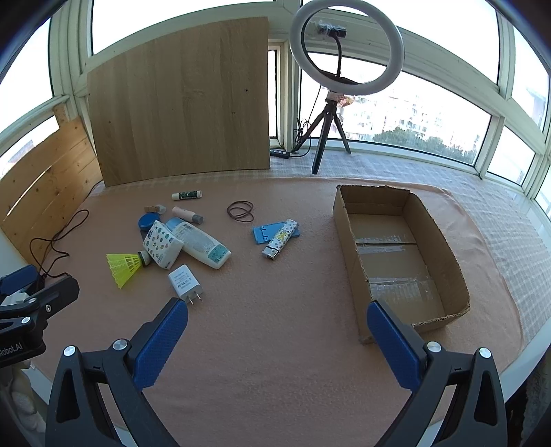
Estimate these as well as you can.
the desk near [276, 344] depth - 0.24m.
point [196, 169]/point [300, 271] closer to camera - Point [300, 271].
viewer distance to the bare cardboard box near [444, 254] - 0.27m.
point [290, 209] z-depth - 0.41m.
point [171, 162] camera depth - 0.50m.
point [382, 399] or point [264, 272] in front - Point [382, 399].
